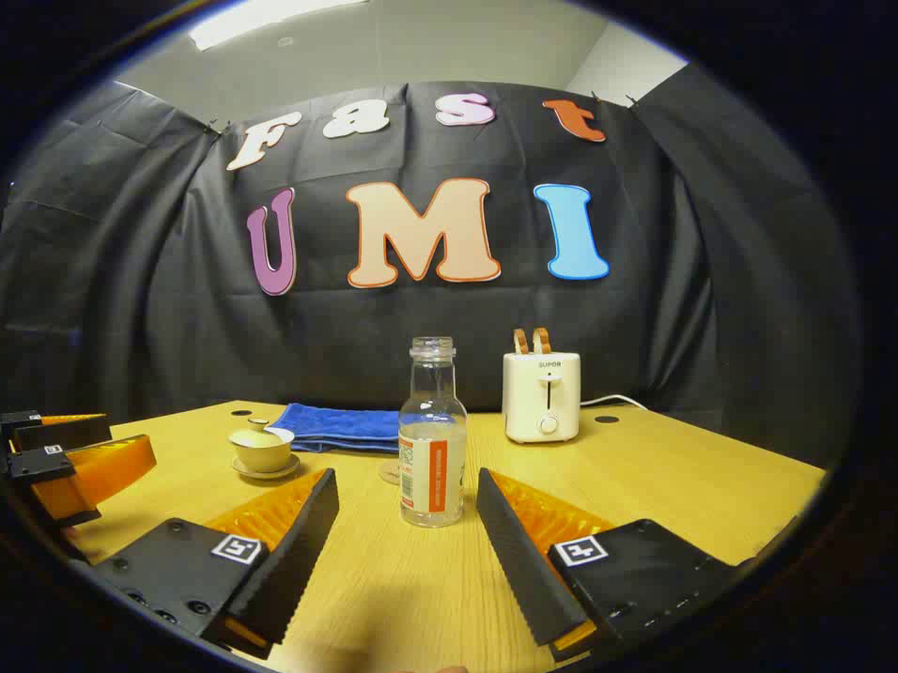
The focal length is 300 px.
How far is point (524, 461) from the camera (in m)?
0.400
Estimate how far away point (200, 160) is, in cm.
79.0
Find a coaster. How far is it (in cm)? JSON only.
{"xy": [294, 461], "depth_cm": 35.8}
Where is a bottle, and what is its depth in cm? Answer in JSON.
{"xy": [432, 419], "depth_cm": 24.4}
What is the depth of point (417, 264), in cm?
69.3
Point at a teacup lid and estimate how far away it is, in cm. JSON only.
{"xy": [256, 437], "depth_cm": 32.8}
